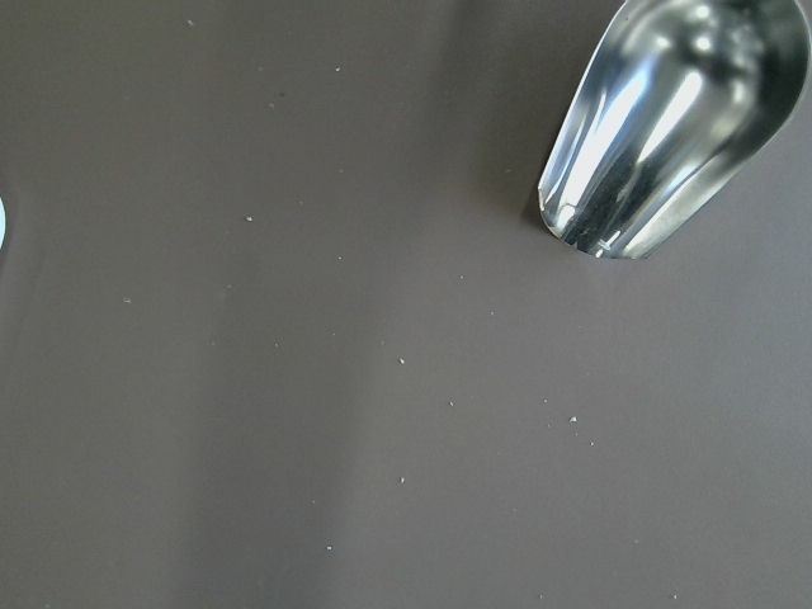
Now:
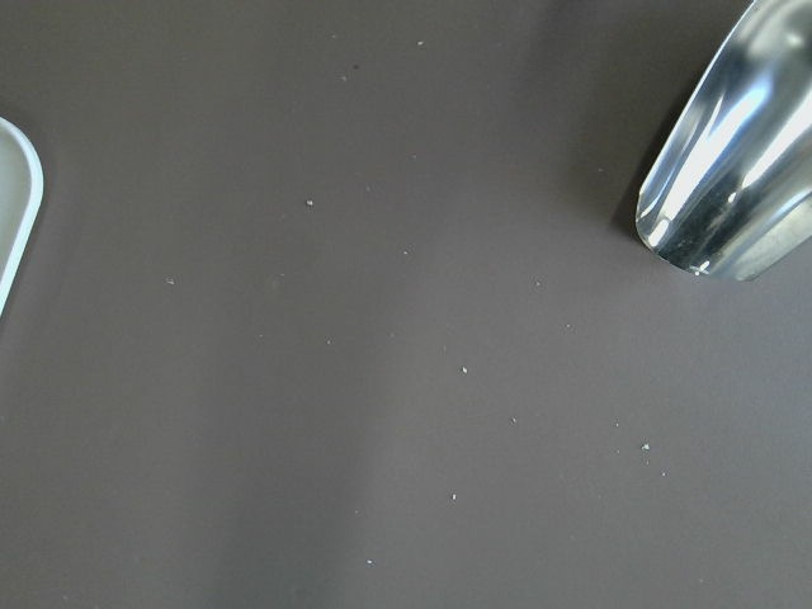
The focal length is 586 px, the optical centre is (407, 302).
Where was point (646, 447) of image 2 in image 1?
[574, 419]
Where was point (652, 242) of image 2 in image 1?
[558, 229]
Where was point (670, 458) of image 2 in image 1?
[597, 428]
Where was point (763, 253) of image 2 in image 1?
[654, 233]
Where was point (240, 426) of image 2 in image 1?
[200, 430]
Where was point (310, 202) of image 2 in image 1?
[249, 218]
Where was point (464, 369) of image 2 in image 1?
[402, 360]
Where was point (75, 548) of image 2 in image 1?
[54, 558]
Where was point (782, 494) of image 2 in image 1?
[703, 453]
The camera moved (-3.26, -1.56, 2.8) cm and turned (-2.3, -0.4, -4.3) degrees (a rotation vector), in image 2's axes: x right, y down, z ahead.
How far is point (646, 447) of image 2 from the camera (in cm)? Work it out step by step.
Match in image 1: (574, 419)
Lens distortion: small
With the camera's turn undone = (574, 419) rotated by (2.3, 0.4, 4.3) degrees = (569, 407)
Parallax in x = 569 - 646 = -77 px
Pixels from centre = 569 - 407 = 162 px
Depth = (focal length × move right - pixels from centre × move ahead) / parallax = (586 × (-3.26) - 162 × 2.8) / (-77) = (-1910.36 - 453.6) / (-77) = -2363.96 / (-77) = 30.7 cm
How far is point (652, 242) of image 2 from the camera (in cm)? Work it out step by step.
Match in image 1: (558, 229)
Lens distortion: small
With the camera's turn undone = (558, 229) rotated by (2.3, 0.4, 4.3) degrees = (569, 217)
Parallax in x = 569 - 652 = -83 px
Pixels from centre = 569 - 407 = 162 px
Depth = (focal length × move right - pixels from centre × move ahead) / parallax = (586 × (-3.26) - 162 × 2.8) / (-83) = (-1910.36 - 453.6) / (-83) = -2363.96 / (-83) = 28.5 cm
